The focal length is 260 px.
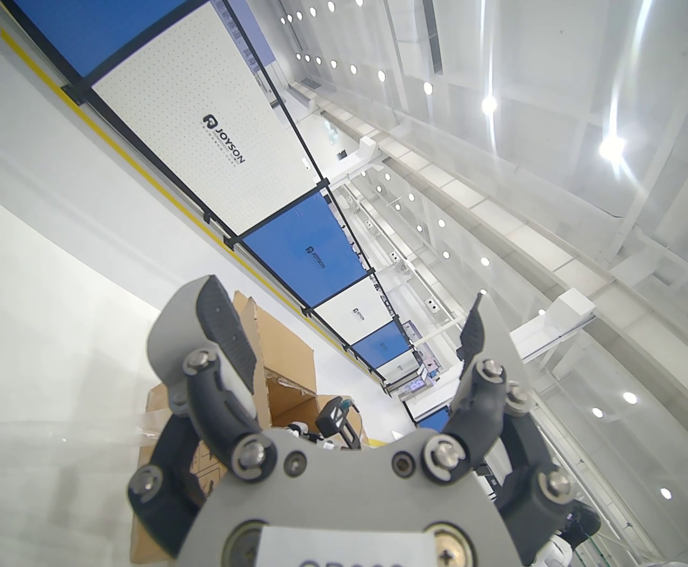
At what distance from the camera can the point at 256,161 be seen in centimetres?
217.3

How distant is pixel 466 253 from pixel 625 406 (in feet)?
21.39

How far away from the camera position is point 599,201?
6.18m

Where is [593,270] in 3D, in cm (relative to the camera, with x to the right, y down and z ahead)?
(657.3, -35.3, 663.6)

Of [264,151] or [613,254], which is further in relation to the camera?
[613,254]

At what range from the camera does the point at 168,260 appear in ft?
5.31

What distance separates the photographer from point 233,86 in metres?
1.77

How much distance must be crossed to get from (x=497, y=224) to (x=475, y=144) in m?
2.71

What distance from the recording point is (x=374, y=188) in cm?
1144.7

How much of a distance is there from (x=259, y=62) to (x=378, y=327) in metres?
3.90

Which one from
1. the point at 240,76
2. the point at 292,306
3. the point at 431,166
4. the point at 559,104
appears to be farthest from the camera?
the point at 431,166

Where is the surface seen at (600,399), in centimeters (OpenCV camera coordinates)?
(772.8, 359.3, 738.4)

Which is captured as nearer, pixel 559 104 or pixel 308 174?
pixel 308 174

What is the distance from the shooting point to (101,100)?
154.7cm

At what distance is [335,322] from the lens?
4.08 m

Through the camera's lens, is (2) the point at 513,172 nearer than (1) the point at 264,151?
No

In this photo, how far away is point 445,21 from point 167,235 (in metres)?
9.24

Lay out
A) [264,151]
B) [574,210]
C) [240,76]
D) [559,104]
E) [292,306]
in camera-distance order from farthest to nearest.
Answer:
[574,210] → [559,104] → [292,306] → [264,151] → [240,76]

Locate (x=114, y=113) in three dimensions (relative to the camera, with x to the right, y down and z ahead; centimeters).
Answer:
(-162.0, -116.5, 162.0)

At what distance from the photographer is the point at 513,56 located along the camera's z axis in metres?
5.85

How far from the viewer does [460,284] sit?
985.7cm

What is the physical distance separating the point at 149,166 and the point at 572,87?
8.18 m

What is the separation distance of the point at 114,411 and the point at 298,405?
1.216 ft
